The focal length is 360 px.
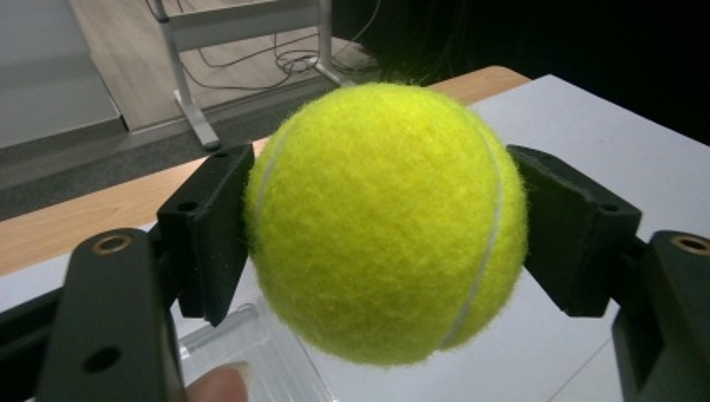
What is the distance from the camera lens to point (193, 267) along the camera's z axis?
0.075 metres

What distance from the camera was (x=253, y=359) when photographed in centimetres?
24.8

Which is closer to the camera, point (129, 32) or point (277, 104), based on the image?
point (277, 104)

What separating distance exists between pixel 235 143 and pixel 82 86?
0.668 meters

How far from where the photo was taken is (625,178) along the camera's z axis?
42.2 cm

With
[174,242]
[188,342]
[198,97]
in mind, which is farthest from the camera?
[198,97]

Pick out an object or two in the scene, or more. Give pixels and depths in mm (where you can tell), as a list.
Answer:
- ball (385,221): 60 mm
- clear container (252,347)

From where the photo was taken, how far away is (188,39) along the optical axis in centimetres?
162.4

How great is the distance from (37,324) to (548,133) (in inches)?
21.14

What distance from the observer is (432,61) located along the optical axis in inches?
70.19

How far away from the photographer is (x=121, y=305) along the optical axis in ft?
0.186

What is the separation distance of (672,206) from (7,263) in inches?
26.09

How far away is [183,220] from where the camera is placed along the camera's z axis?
71 millimetres

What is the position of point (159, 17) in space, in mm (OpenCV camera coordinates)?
(-821, -773, 1516)

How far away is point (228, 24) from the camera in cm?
169.1

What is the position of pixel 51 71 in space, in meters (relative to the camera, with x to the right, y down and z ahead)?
(-1.222, -0.523, 1.449)

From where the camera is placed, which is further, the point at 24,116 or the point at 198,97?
the point at 198,97

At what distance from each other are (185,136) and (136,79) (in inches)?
28.57
